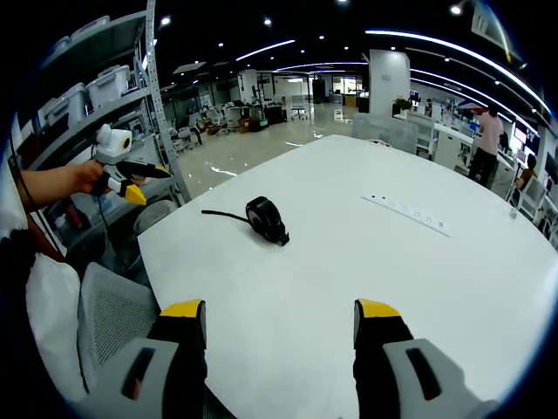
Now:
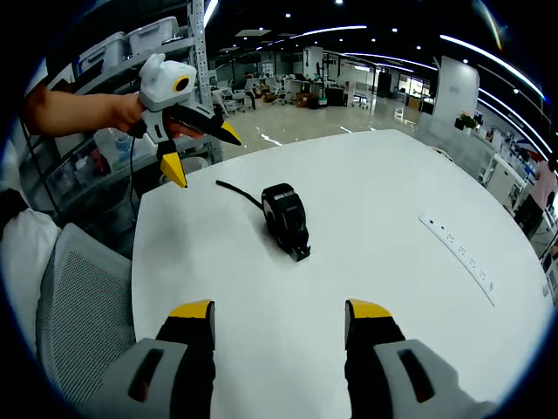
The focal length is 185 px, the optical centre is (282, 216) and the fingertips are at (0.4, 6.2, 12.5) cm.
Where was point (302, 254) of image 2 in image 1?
[284, 239]
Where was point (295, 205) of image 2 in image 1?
[271, 207]
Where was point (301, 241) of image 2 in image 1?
[281, 231]
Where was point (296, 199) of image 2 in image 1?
[270, 203]
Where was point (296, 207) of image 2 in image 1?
[272, 208]
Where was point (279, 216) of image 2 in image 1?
[263, 218]
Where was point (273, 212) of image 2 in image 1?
[258, 216]
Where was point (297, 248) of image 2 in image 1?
[280, 237]
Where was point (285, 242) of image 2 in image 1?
[271, 234]
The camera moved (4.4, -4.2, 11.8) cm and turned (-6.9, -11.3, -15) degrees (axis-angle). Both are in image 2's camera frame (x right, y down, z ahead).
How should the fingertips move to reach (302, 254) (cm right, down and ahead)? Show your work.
Match in image 1: (284, 239)
Lens distortion: small
With the camera's turn undone = (284, 239) rotated by (6.9, 11.3, 15) degrees = (317, 222)
Shift in y = 222 − 254 = -32 px
Pixels from centre = 222 − 216 = 6 px
Depth = (focal length × move down − pixels from centre × move ahead) / shift = (185 × (-4.2) − 6 × 11.8) / (-32) = (-777 − 70.8) / (-32) = -847.8 / (-32) = 26.5 cm
Right of the camera ≈ 2.9 cm
Down from the camera ≈ 5.6 cm
Offset = (right, down, depth) − fingertips = (2.9, 5.6, 26.5) − (0.4, 6.2, 12.5) = (2.5, -0.6, 14.0) cm
Would closing now pinch that exact spot? no
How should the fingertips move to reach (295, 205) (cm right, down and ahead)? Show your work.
Match in image 1: (271, 207)
Lens distortion: small
With the camera's turn undone = (271, 207) rotated by (6.9, 11.3, 15) degrees = (313, 187)
Shift in x = 313 − 295 = 18 px
Pixels from centre = 313 − 282 = 31 px
Depth = (focal length × move right − pixels from centre × move ahead) / shift = (185 × 4.4 − 31 × 11.8) / 18 = (814 − 365.8) / 18 = 448.2 / 18 = 24.9 cm
Right of the camera = (x − centre x) × depth / focal length = (295 − 282) × 24.9 / 185 = 1.7 cm
Down from the camera = (y − centre y) × depth / focal length = (205 − 216) × 24.9 / 185 = -1.5 cm
Offset = (right, down, depth) − fingertips = (1.7, -1.5, 24.9) − (0.4, 6.2, 12.5) = (1.3, -7.7, 12.4) cm
Would closing now pinch that exact spot? no
